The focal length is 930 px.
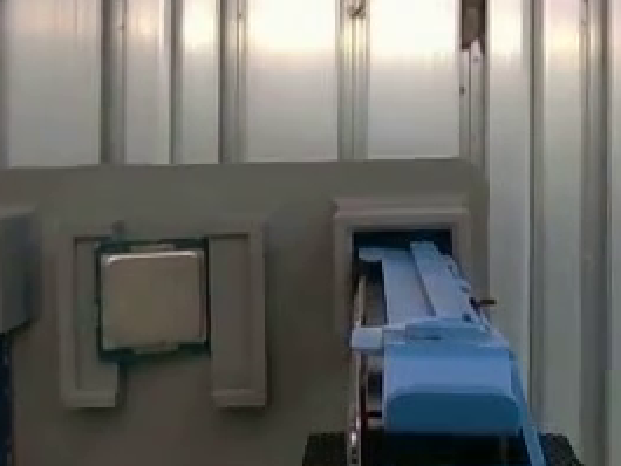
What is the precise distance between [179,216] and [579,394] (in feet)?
0.471

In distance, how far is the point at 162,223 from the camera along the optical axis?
30.3cm

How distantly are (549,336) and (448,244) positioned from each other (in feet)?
0.175

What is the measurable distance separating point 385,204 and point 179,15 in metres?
0.094

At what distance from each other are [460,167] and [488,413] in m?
0.176

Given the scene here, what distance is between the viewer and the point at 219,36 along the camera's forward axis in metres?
0.308

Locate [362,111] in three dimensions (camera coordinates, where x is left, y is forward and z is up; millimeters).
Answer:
(-17, 308, 41)

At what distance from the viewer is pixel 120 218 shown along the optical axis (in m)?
0.304

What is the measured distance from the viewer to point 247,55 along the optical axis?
1.007 feet

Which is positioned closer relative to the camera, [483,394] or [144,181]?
[483,394]

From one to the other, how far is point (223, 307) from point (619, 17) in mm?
160

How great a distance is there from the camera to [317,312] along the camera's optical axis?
304 millimetres

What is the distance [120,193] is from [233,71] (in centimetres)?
5.4

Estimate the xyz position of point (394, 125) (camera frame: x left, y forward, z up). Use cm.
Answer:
(-2.8, 30.5, 3.6)

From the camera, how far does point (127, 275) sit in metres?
0.297

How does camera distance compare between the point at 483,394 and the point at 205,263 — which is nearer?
the point at 483,394

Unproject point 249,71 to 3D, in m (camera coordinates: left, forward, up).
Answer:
(0.020, 0.307, 0.054)

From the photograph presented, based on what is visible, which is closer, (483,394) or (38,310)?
(483,394)

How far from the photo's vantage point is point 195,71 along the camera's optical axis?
0.309 m

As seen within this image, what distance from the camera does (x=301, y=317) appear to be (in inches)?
11.97

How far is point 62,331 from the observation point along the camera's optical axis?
304 mm
